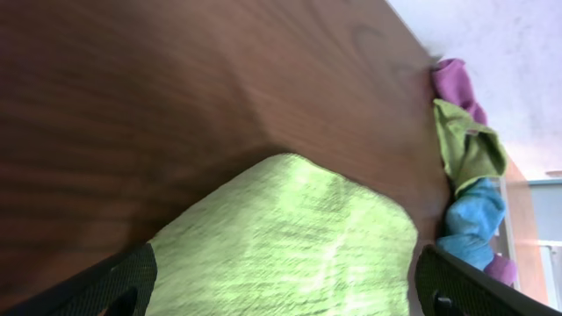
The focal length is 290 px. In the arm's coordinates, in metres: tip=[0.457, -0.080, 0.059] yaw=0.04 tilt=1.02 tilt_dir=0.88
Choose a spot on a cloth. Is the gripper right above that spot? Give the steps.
Cloth: pixel (291, 245)
Where the gripper would land: (190, 248)
Error right in the image ≈ 0.073 m
Error up in the image ≈ -0.002 m
Image right, in the arm's axes = (cos(yaw), sin(yaw)) = (cos(0.04), sin(0.04)) = (0.999, 0.040)
Image up, in the arm's axes = (-sin(yaw), cos(yaw)) = (-0.040, 0.999)
Move = error right * image right + error up * image up = 0.073 * (0.999, 0.040) + (-0.002) * (-0.040, 0.999) = (0.073, 0.001) m
Target = tip + move = (0.457, -0.080) + (0.073, 0.001) = (0.530, -0.079) m
Length of the move = sqrt(0.073^2 + 0.001^2) = 0.073 m
Lined up (within 0.02 m)? 0.073 >= 0.02, so no
